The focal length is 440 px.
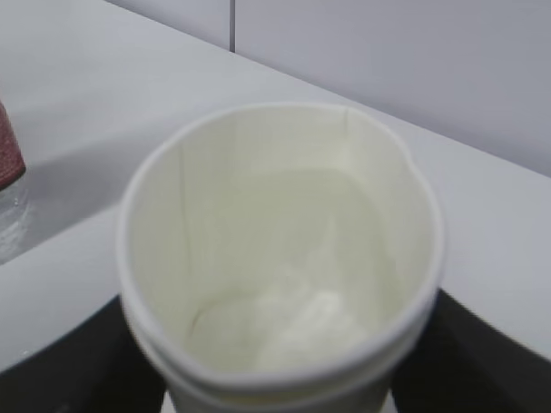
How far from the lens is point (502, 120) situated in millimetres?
325

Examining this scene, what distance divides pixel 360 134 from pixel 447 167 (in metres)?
0.205

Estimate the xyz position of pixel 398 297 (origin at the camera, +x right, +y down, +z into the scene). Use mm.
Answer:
(27, 20, 100)

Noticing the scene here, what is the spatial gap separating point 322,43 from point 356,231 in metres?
0.307

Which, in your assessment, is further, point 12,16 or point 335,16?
point 12,16

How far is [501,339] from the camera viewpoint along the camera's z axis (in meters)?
0.079

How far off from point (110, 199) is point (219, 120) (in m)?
0.166

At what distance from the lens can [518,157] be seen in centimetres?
33.1

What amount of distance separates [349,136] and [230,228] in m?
0.043

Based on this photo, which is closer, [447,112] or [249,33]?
[447,112]

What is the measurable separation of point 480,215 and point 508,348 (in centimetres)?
19.6

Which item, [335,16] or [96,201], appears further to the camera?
[335,16]

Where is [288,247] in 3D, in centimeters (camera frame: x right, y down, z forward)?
(0.4, 1.3, 13.8)

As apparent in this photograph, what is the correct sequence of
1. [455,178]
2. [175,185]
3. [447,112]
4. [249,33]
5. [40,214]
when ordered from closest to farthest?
1. [175,185]
2. [40,214]
3. [455,178]
4. [447,112]
5. [249,33]

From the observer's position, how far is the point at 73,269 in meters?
0.211

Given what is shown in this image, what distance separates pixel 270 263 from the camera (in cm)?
14.1

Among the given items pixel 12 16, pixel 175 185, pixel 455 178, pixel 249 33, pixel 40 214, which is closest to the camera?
pixel 175 185

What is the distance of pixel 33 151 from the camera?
0.289m

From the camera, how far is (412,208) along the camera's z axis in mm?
98

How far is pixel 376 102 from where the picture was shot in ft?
1.260

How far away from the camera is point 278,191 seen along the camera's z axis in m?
0.125

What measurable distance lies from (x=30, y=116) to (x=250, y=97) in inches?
6.49

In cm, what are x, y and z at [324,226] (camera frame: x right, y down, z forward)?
(1.4, 0.6, 13.1)
